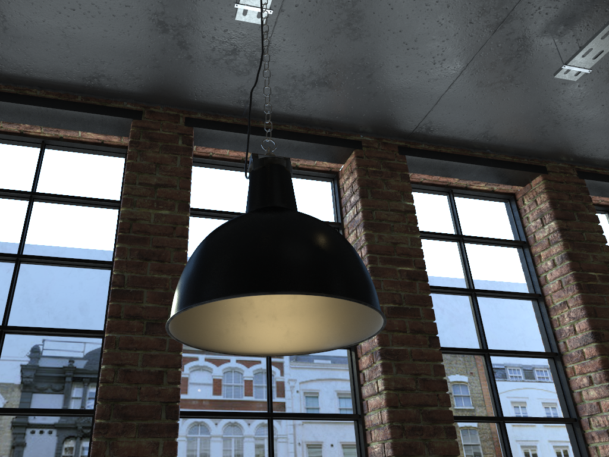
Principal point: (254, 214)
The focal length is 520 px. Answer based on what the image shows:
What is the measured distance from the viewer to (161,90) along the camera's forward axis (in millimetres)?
2645

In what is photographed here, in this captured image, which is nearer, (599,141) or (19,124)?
(19,124)

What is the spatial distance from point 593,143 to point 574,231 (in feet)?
1.79

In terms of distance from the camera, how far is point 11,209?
8.50 feet

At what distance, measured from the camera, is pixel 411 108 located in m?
2.80

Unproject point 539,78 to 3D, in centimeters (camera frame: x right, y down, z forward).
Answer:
(142, -68, 262)

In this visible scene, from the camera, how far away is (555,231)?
3039mm

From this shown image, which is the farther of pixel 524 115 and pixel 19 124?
pixel 524 115

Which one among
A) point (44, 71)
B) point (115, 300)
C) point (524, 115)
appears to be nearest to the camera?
point (115, 300)

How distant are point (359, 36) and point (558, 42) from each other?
0.93 metres

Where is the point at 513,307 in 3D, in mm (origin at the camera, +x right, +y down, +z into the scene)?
(1494, 536, 3023)

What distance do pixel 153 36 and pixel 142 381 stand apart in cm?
148

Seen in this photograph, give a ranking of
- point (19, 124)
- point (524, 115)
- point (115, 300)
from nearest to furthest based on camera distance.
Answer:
point (115, 300) < point (19, 124) < point (524, 115)

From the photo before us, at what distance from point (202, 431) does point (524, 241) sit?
2246mm

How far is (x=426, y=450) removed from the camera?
7.33 feet

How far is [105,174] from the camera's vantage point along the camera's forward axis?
9.20 ft

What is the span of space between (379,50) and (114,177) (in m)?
1.49

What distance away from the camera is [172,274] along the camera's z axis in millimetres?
2322

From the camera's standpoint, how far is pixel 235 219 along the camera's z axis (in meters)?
1.25

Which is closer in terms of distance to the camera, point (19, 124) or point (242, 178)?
point (19, 124)

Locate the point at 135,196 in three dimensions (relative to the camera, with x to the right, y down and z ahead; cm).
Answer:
(-56, -9, 246)

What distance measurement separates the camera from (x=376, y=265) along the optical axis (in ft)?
8.55

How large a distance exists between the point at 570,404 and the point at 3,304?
2911 mm
